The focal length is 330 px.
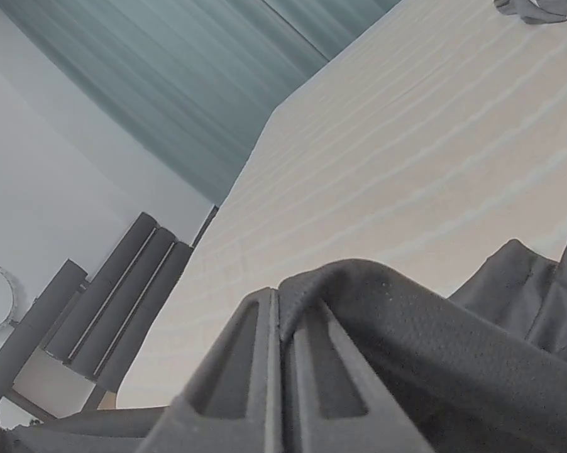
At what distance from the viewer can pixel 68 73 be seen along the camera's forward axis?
2.16 m

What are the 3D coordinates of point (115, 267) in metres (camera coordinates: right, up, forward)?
(-1.152, -0.335, 2.170)

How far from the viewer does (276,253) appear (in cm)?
63.9

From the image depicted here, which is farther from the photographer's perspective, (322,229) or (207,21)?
(207,21)

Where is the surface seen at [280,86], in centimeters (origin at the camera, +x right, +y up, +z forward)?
(-1.4, 83.9, 184.8)

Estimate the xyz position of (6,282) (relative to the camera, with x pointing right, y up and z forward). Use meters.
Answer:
(-1.874, -0.515, 1.885)

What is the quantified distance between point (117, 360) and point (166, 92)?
1832 millimetres

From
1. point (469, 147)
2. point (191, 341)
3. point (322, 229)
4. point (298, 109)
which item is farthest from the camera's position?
point (298, 109)

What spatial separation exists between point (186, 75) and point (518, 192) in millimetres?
2102

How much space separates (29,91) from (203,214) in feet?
5.76

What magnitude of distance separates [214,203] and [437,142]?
2548mm

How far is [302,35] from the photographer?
156.8cm

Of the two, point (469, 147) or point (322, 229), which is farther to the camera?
point (322, 229)

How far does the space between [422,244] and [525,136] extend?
0.17 m

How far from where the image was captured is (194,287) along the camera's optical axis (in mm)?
862

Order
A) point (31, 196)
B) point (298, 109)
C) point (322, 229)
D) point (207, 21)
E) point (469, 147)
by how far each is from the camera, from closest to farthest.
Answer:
point (469, 147), point (322, 229), point (298, 109), point (207, 21), point (31, 196)

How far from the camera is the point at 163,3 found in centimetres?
157.4

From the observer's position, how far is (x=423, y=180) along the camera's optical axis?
42.9cm

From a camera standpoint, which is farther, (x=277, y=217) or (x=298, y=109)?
(x=298, y=109)

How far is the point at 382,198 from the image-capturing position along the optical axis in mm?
481

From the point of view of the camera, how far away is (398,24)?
90.8 centimetres

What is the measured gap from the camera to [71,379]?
1949 mm

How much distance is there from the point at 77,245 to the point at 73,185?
48.7 centimetres
